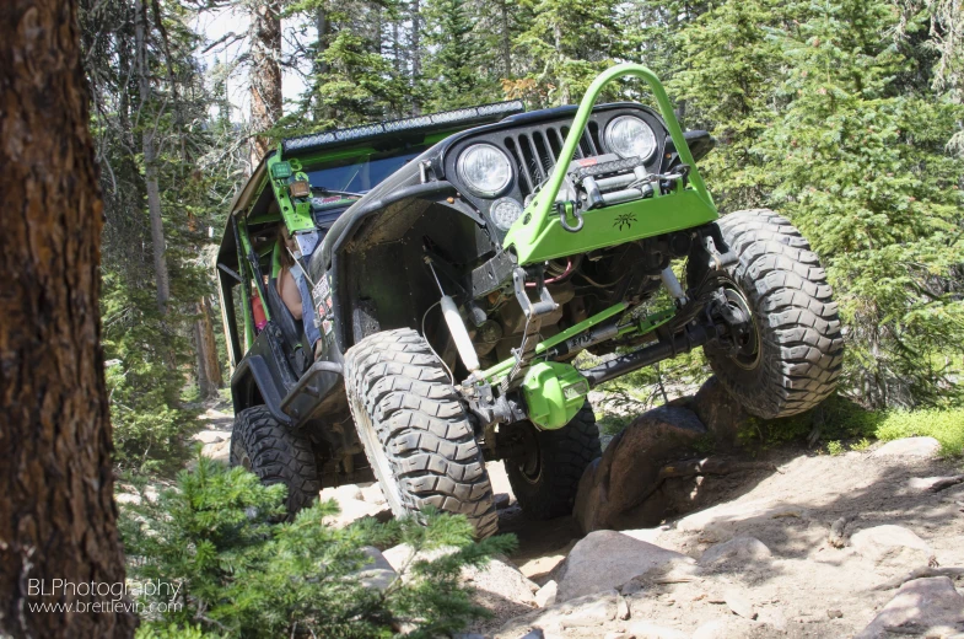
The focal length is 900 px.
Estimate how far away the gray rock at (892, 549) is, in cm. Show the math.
Edges: (849, 540), (933, 550)
Physical size ~ 37.4 cm
Apparent size = sqrt((933 - 849)**2 + (550 - 540)**2) = 85 px
Depth = focal length * physical size / apparent size = 900 * 37.4 / 85 = 396.0 cm
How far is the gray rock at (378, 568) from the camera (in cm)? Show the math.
Edges: (377, 548), (377, 589)
Physical size ~ 16.4 cm
Apparent size = 589 - 548 = 41 px
Depth = focal length * physical size / apparent size = 900 * 16.4 / 41 = 360.0 cm
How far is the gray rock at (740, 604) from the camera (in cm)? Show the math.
Edges: (724, 593), (757, 617)
Physical size ~ 16.1 cm
Apparent size = sqrt((757 - 724)**2 + (617 - 593)**2) = 41 px
Depth = focal length * physical size / apparent size = 900 * 16.1 / 41 = 353.4 cm
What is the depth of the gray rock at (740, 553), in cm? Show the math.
Edges: (700, 557), (771, 552)
Physical size ~ 33.2 cm
Apparent size = sqrt((771 - 700)**2 + (557 - 552)**2) = 71 px
Depth = focal length * physical size / apparent size = 900 * 33.2 / 71 = 420.8 cm
